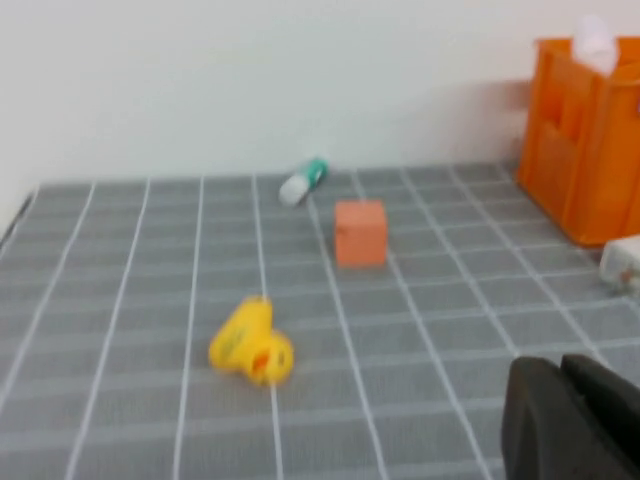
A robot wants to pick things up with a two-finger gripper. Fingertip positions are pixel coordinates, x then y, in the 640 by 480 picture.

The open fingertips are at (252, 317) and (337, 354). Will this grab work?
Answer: No

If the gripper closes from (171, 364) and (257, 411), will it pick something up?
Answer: No

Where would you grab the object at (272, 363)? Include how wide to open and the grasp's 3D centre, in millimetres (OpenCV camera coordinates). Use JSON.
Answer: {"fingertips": [[193, 369], [311, 358]], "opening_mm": 68, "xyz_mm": [-36, 66, 346]}

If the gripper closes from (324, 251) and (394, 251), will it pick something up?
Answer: Yes

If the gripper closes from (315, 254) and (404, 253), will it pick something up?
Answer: Yes

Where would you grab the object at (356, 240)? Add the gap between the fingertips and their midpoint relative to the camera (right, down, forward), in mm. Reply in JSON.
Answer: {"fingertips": [[320, 245], [396, 245]], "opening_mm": 58, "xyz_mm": [32, -3, 464]}

